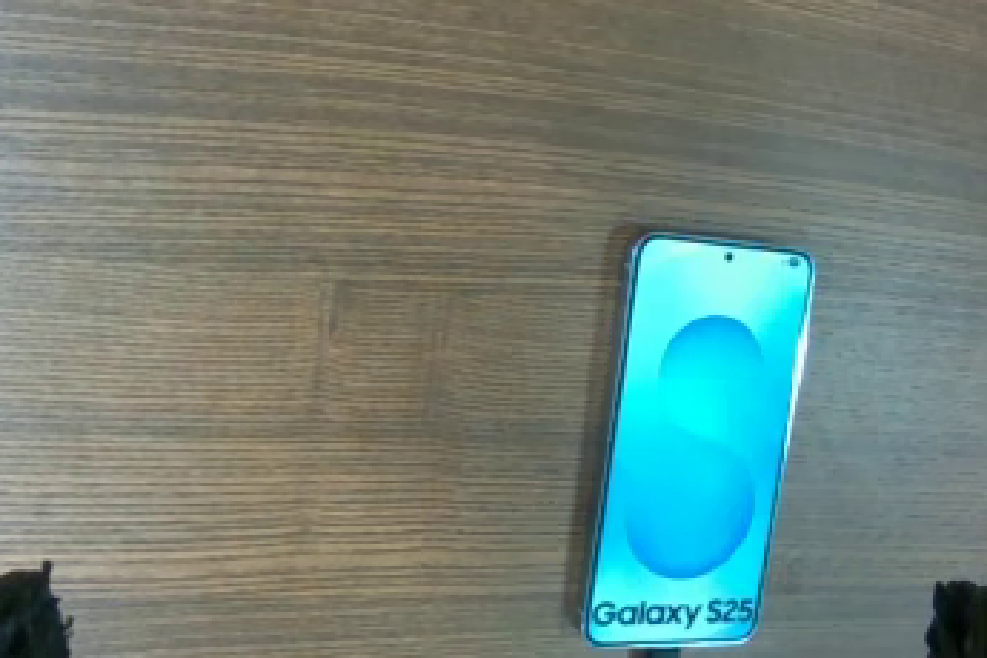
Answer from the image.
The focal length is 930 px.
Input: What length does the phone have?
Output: about 14.5cm
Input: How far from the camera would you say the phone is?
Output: about 31.9cm
